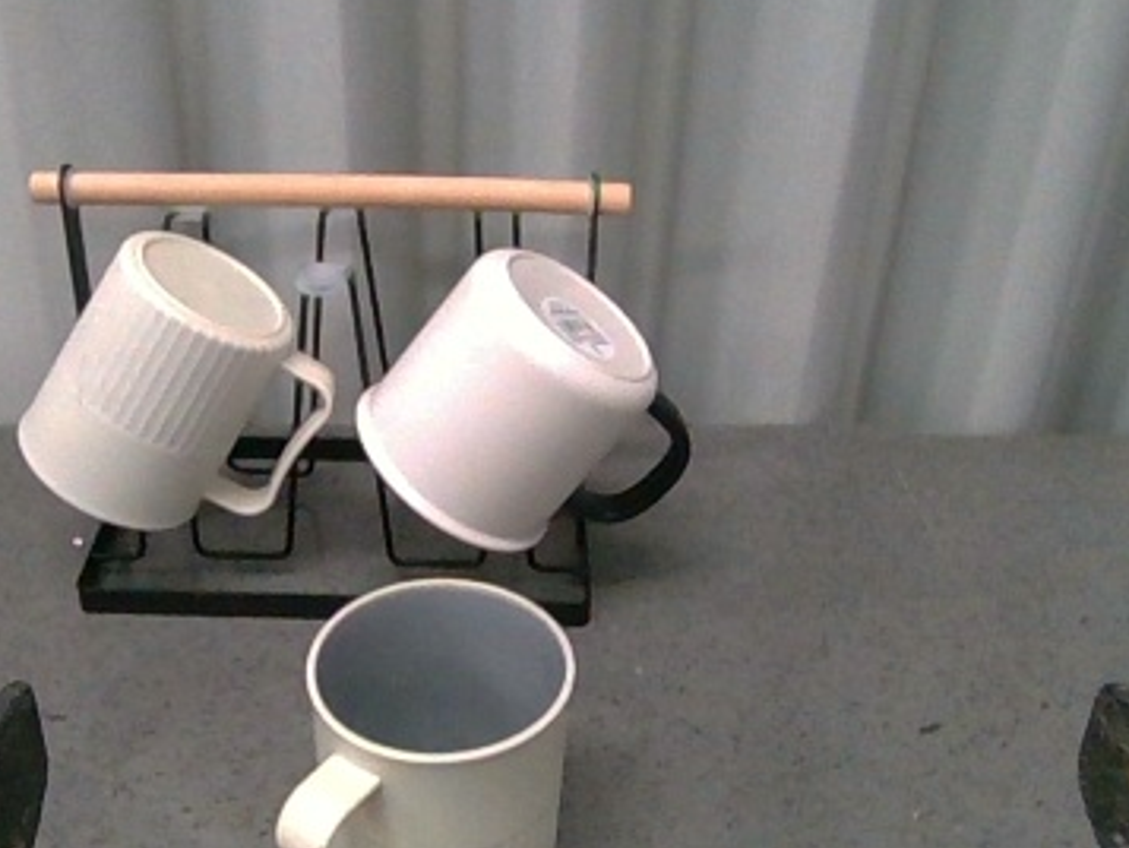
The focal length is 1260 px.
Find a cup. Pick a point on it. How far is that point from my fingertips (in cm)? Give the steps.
Where the fingertips would meet: at (534, 715), depth ≈ 10.0 cm
Cup: at (422, 827), depth ≈ 36.9 cm
Ahead = object depth − fingertip depth = 36.9 − 10.0 = 26.9 cm
Right of the fingertips ≈ -1.2 cm
Down from the fingertips ≈ 9.3 cm
Total distance = √(ahead² + right² + down²) = √(26.9² + (-1.2)² + 9.3²) = 28.5 cm
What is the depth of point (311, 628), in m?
0.552
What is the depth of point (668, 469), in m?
0.525
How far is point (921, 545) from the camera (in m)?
0.609
